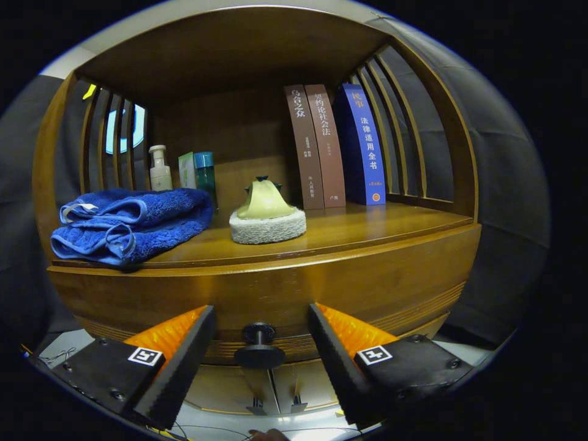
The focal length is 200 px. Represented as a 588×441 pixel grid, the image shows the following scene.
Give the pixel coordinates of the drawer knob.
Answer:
[260, 346]

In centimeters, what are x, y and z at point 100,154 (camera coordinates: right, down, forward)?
(-31.9, -13.9, 20.0)

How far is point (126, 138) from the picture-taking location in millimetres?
277

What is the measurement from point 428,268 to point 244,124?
487 millimetres

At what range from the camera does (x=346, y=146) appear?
0.354 meters

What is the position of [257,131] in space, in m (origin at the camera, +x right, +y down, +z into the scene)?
(-0.080, -0.250, 0.438)

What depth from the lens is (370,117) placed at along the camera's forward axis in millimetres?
295

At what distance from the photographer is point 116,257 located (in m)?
0.110

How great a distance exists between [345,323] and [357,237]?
0.256 ft

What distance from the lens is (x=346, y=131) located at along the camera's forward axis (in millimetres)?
336

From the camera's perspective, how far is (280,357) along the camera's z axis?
98mm

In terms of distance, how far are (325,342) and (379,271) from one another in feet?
0.235

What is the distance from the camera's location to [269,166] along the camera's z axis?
18.15 inches

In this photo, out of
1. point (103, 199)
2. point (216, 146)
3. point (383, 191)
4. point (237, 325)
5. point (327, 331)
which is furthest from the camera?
point (216, 146)

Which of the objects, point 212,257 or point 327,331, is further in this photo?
point 212,257

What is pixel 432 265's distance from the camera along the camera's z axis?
0.480ft

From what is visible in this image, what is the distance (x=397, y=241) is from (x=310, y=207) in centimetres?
19.7

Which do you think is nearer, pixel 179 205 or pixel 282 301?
pixel 282 301
